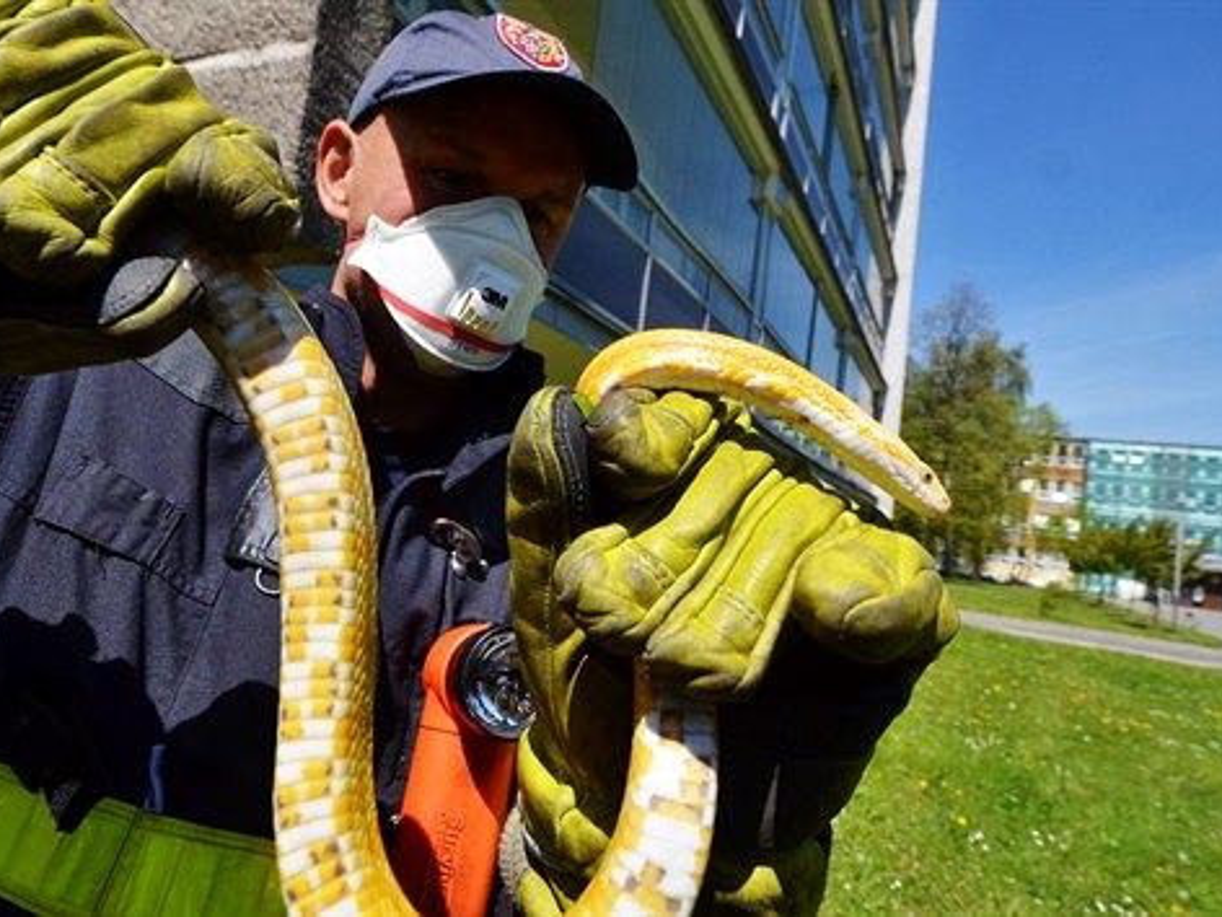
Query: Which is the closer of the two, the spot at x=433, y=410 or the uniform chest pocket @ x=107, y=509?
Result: The uniform chest pocket @ x=107, y=509.
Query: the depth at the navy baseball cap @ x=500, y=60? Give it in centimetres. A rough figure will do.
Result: About 85 centimetres.
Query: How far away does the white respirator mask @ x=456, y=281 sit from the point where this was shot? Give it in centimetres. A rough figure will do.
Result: About 85 centimetres.
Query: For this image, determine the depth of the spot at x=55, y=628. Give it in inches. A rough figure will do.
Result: About 30 inches.
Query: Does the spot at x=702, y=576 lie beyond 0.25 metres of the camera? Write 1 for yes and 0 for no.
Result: 1
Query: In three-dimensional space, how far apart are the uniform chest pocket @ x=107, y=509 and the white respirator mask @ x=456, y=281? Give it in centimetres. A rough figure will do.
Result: About 32 centimetres.
